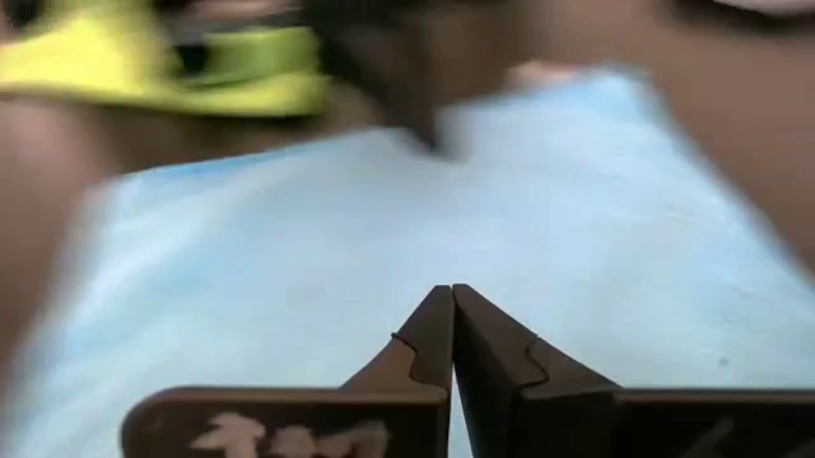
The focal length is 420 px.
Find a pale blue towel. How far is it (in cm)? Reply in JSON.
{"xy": [264, 258], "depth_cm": 19.3}
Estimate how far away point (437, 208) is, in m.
0.197
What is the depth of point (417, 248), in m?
0.185
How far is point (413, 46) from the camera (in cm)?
16.8
